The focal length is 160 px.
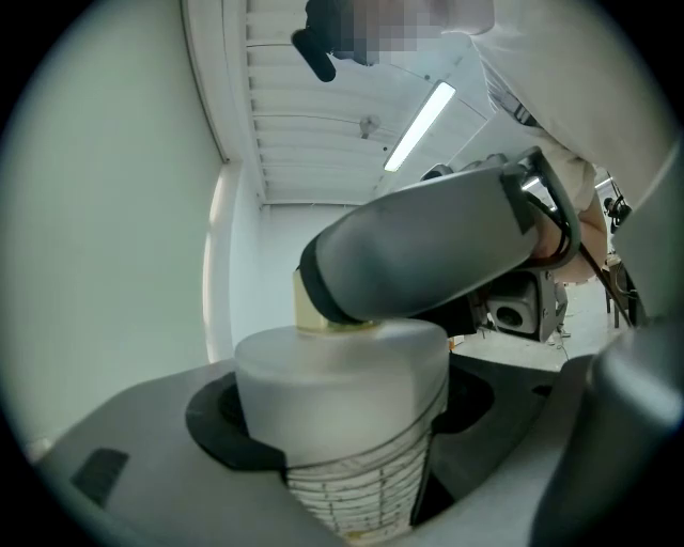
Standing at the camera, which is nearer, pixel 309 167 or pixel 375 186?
pixel 309 167

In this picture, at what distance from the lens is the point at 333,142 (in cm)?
186.1

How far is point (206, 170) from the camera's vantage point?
106.6cm

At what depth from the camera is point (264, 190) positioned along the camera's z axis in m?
2.35

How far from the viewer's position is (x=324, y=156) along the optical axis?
2082 millimetres

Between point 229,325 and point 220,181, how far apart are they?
148.0cm

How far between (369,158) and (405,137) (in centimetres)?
85.8

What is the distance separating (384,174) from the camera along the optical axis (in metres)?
2.62

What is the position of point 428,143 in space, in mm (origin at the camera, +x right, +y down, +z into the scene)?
(1266, -1940, 1907)

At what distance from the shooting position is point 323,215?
2870 mm

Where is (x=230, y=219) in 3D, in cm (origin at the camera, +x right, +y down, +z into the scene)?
(-106.8, -48.2, 128.3)

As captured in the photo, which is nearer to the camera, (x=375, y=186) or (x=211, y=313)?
(x=211, y=313)

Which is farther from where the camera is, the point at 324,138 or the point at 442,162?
the point at 442,162

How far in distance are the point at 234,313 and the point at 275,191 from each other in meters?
2.31

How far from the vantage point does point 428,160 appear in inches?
88.88

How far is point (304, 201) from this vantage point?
270.1cm

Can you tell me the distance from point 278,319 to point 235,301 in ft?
3.47

